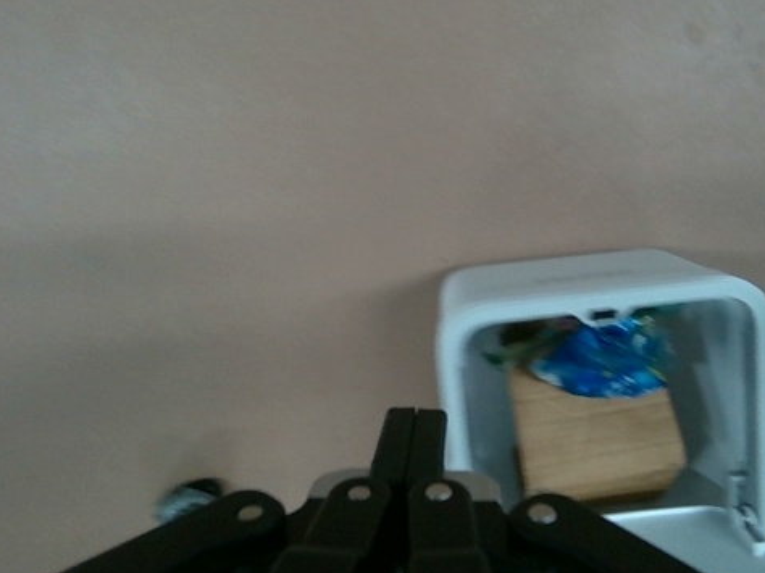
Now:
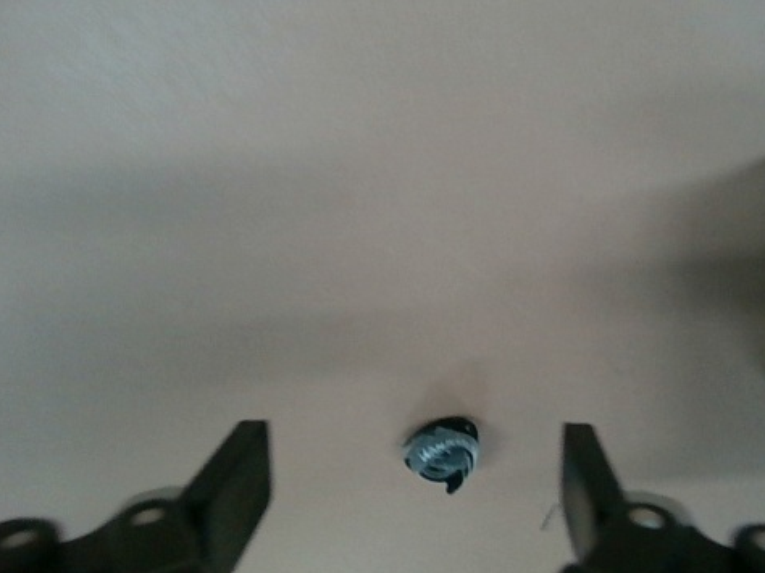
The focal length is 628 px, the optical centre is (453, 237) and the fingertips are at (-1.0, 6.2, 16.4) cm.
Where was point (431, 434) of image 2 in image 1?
[179, 494]
